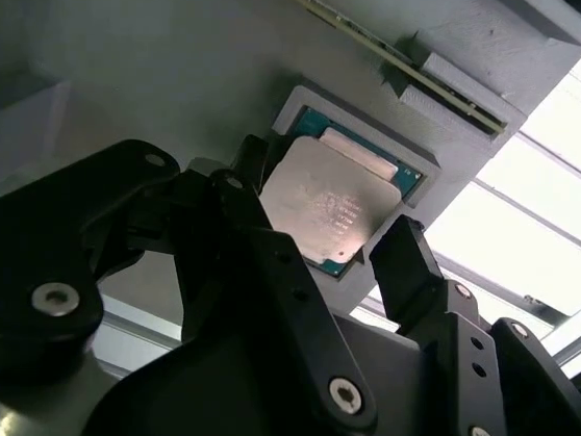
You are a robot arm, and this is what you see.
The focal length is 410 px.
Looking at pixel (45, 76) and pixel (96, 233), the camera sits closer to pixel (96, 233).
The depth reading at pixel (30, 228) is 6.9 cm.
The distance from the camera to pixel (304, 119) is 13.2 cm.
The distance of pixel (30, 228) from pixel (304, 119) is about 8.6 cm.
